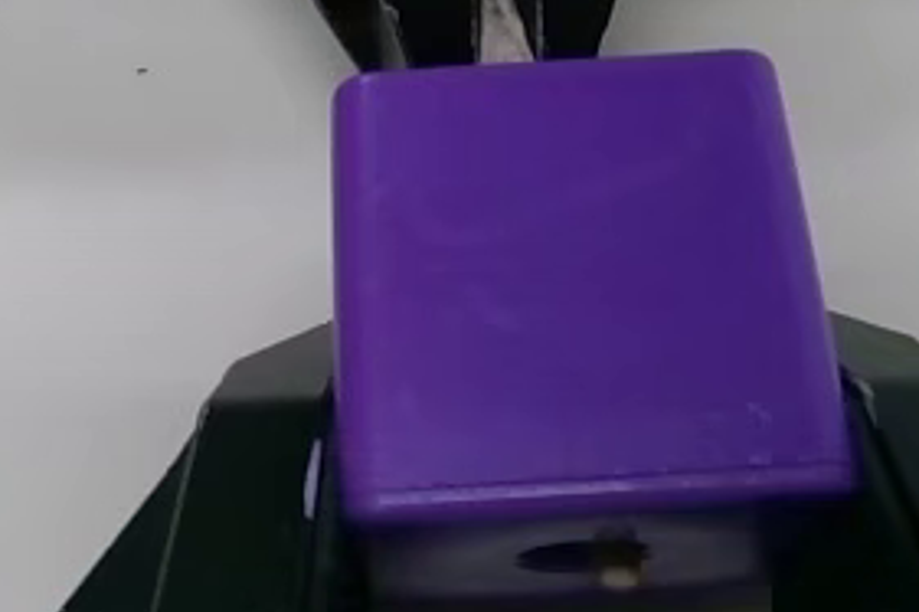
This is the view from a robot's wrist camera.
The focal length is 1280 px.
the purple plastic block at (580,306), width
Reply in plain English.
Answer: It measures about 2.7 centimeters.
Find the depth of the purple plastic block at (580,306). Reply in plain English.
Answer: Its depth is about 7.3 centimeters.
